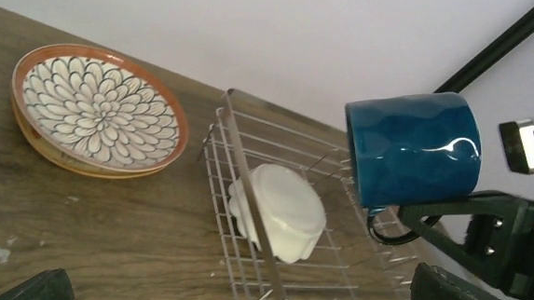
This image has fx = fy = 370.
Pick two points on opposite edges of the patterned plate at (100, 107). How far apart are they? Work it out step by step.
Physical size ≈ 20.1 cm
Edge pixels: (15, 70), (184, 145)
Apparent size = √((184 - 15)² + (145 - 70)²) = 185 px
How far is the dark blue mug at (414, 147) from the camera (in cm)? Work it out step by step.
Physical size ≈ 7.9 cm
Edge pixels: (408, 96), (422, 202)
Apparent size = √((422 - 408)² + (202 - 96)²) = 107 px
Distance from the camera = focal length × physical size / apparent size = 370 × 7.9 / 107 = 27.3 cm
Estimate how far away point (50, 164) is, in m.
0.390
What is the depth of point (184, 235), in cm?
43.3
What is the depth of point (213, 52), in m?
0.645
